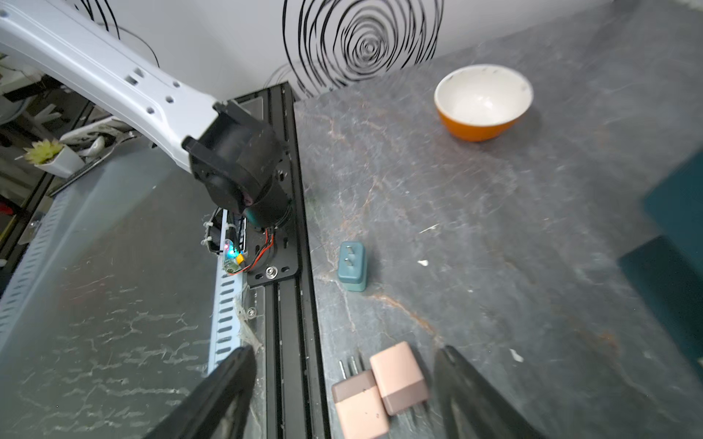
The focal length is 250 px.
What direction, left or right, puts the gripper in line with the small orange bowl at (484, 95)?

right

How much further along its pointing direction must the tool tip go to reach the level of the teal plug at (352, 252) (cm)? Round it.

approximately 16 cm

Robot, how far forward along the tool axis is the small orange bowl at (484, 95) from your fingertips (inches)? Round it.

approximately 13 in

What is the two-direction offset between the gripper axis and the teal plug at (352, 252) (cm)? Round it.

right: 1 cm / down: 6 cm

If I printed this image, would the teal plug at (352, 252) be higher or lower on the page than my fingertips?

higher

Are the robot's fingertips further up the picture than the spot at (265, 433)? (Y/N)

Y

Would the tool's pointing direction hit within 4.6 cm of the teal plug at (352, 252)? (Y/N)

N

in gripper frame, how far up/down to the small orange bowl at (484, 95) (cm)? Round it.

up: 8 cm

